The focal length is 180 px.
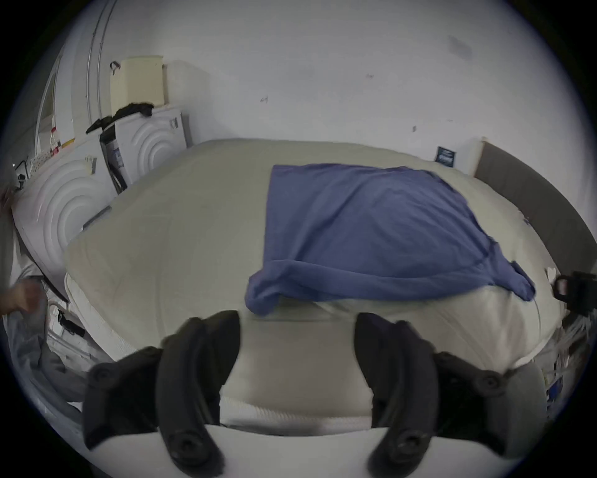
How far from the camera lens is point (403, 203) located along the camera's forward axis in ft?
1.190

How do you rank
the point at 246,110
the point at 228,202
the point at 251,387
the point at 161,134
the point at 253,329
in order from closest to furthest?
the point at 251,387 → the point at 253,329 → the point at 228,202 → the point at 161,134 → the point at 246,110

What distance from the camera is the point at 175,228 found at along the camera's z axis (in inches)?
11.87

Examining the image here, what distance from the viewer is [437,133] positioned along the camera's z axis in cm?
80.3

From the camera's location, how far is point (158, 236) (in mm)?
285

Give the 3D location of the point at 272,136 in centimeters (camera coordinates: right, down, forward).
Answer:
(-17.3, -68.6, 103.2)

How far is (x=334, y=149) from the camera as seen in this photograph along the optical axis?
0.765 meters

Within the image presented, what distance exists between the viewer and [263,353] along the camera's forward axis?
0.513 feet

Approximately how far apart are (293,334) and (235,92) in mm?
1328

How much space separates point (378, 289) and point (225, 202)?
349 mm

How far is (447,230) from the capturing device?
30.1 cm

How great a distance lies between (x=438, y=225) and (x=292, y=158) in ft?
1.711

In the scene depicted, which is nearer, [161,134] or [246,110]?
[161,134]

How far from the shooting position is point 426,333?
0.537 feet

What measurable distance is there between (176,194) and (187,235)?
224 mm

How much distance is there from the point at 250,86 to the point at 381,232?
46.63 inches

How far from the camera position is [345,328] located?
18.1cm

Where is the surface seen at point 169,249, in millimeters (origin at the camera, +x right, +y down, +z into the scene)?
(-229, 18, 258)

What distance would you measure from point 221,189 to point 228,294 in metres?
0.316

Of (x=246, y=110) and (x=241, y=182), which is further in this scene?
(x=246, y=110)

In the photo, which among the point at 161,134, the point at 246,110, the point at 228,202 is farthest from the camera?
the point at 246,110

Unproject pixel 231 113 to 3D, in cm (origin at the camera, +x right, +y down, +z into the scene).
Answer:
(-46.0, -85.9, 94.6)

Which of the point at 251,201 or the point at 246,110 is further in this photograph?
the point at 246,110
